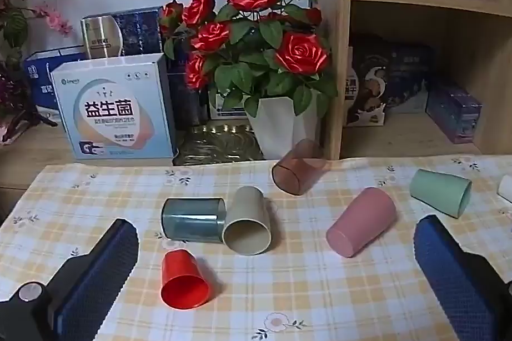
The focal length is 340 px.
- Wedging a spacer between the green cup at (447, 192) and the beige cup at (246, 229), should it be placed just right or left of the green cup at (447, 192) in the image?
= left
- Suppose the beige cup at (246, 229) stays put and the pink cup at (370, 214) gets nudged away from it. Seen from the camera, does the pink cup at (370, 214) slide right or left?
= right
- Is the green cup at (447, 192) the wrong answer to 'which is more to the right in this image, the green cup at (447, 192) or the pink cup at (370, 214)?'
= no
